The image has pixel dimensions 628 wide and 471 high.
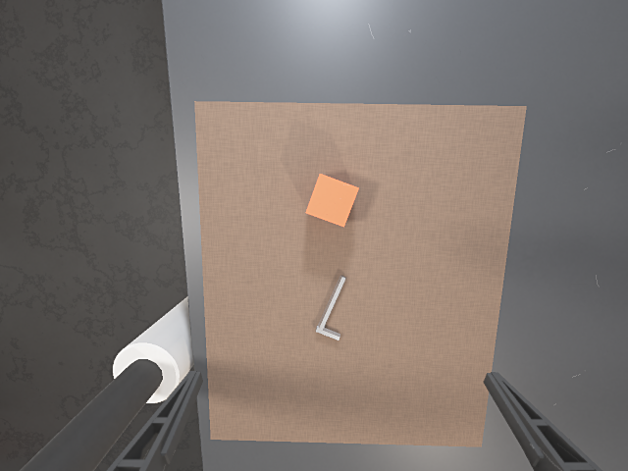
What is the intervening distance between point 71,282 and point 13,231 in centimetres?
26.3

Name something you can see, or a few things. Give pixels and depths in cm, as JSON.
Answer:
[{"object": "cube", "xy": [332, 200], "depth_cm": 30.6}, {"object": "hex key", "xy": [329, 310], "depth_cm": 36.6}]

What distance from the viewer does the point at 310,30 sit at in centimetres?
32.1

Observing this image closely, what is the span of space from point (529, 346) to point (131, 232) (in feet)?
3.73

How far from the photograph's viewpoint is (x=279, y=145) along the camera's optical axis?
34.1 centimetres

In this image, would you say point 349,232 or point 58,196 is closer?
point 349,232

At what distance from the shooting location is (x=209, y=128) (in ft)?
1.11

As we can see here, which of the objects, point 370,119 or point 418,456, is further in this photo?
point 418,456

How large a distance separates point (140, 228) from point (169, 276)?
19.7cm

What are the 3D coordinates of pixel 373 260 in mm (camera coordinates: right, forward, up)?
(77, 363, -33)

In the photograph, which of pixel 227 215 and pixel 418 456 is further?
pixel 418 456

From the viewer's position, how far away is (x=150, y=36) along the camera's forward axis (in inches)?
35.01

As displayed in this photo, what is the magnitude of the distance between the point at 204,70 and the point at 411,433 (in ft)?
1.83

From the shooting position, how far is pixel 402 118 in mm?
334

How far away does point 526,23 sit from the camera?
316 mm

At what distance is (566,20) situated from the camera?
12.42 inches

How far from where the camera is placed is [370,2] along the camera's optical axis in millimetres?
315

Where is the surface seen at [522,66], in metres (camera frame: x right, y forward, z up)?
(0.242, 0.324, 0.197)
